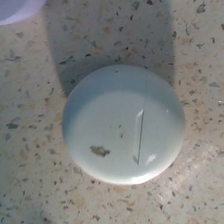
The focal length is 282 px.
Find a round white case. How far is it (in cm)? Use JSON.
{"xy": [122, 124], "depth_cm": 10.3}
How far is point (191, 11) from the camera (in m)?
0.114
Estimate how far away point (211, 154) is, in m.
0.129
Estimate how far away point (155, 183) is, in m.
0.133
